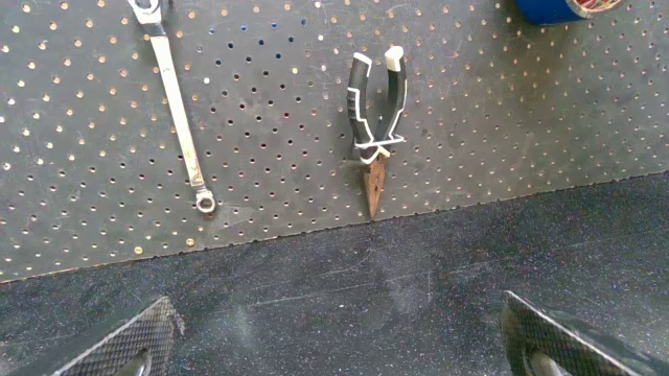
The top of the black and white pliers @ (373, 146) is 17.8 cm above the work surface.
